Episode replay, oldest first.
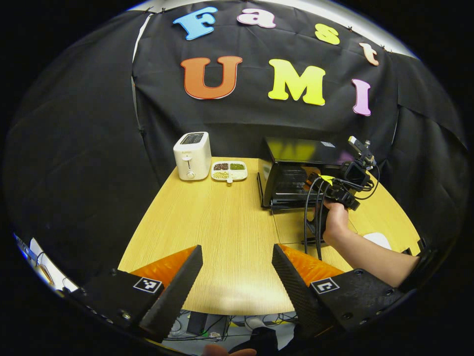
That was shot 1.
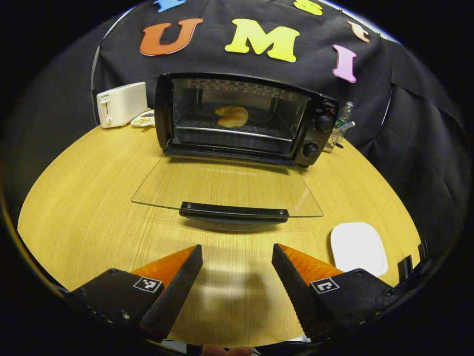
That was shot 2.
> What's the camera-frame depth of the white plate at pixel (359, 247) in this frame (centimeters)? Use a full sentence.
The scene depth at the white plate at pixel (359, 247) is 16.8 centimetres.
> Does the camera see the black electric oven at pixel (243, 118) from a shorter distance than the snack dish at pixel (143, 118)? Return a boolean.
True
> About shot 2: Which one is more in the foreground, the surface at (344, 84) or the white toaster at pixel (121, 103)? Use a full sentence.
From the camera's viewpoint, the closer of the surface at (344, 84) and the white toaster at pixel (121, 103) is the white toaster at pixel (121, 103).
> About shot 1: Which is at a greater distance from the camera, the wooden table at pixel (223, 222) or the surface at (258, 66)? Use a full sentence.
In terms of distance to the camera, between the wooden table at pixel (223, 222) and the surface at (258, 66) the larger belongs to the surface at (258, 66).
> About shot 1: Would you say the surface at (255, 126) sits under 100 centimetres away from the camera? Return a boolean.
True
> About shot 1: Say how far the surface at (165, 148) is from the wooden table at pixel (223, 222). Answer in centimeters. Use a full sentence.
The actual distance between the surface at (165, 148) and the wooden table at pixel (223, 222) is close to 60.6 centimetres.
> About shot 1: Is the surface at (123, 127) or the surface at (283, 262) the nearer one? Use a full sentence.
Of the two, the surface at (123, 127) and the surface at (283, 262), the one nearest the camera is the surface at (283, 262).
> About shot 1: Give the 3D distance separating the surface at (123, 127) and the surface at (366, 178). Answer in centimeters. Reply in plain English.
Straight-line distance, the surface at (123, 127) to the surface at (366, 178): 92.6 centimetres.
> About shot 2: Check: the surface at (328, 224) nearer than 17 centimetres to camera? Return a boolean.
False
